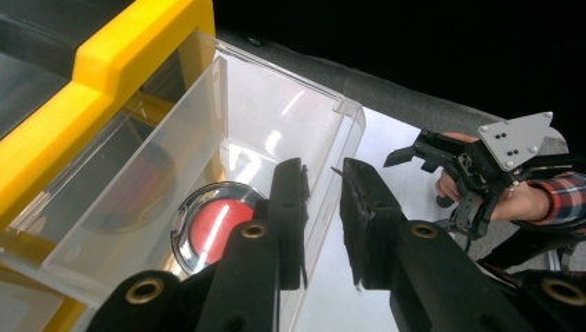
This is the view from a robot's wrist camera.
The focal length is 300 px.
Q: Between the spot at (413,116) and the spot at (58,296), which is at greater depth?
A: The spot at (413,116)
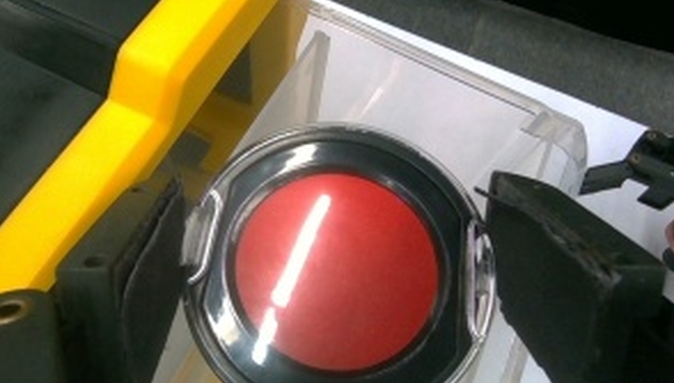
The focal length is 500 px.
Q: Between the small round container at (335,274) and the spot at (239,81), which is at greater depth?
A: The spot at (239,81)
